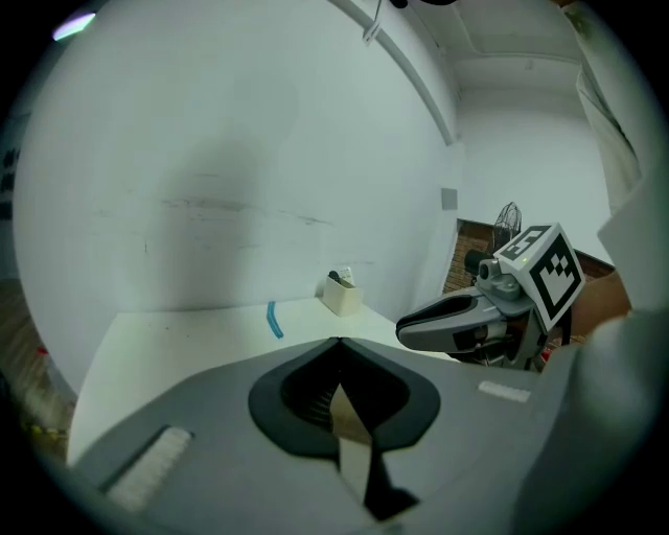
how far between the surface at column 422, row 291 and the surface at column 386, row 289 Approximately 787 millimeters
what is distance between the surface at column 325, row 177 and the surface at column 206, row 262 Approximately 426 millimeters
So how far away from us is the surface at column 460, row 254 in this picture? Approximately 1345 millimeters
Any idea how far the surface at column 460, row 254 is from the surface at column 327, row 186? Approximately 1545 millimeters
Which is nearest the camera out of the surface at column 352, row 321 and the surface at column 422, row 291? The surface at column 352, row 321
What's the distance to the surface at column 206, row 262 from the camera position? Approximately 329 millimeters
